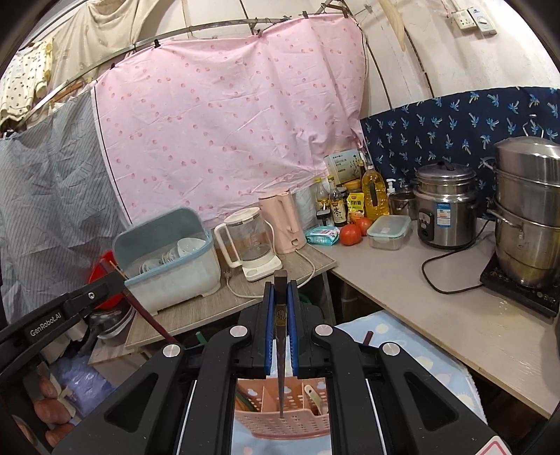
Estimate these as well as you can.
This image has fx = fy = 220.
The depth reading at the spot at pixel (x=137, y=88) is 0.631 meters.
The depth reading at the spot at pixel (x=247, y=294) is 0.693 meters.
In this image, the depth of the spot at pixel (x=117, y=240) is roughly 0.671 meters.
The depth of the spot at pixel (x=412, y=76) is 0.687 meters.
